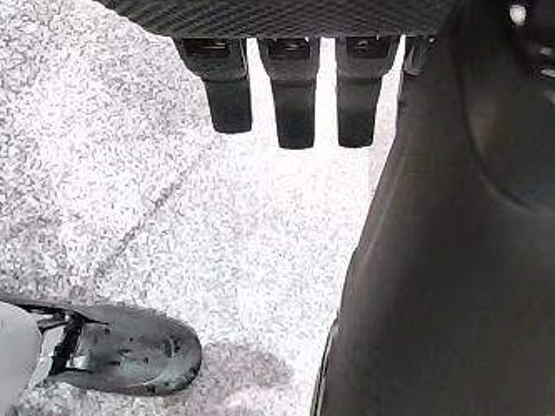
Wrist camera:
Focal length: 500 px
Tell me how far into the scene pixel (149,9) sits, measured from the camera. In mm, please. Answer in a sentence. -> That's 79 mm.
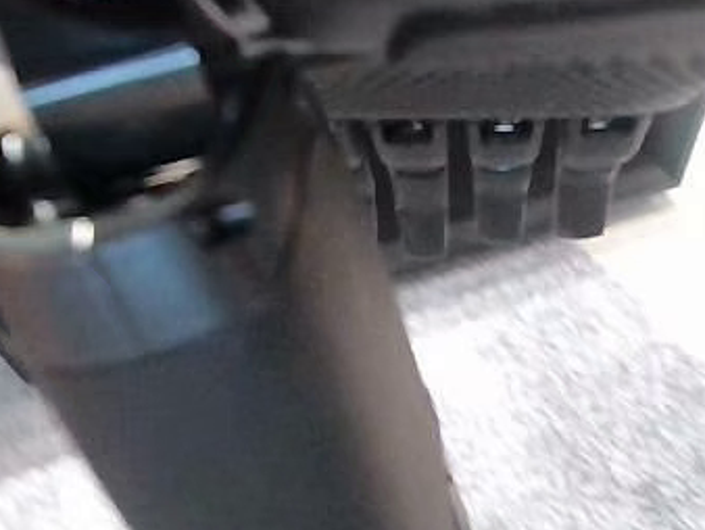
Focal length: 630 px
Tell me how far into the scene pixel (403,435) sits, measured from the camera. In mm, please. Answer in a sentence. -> That's 80 mm.
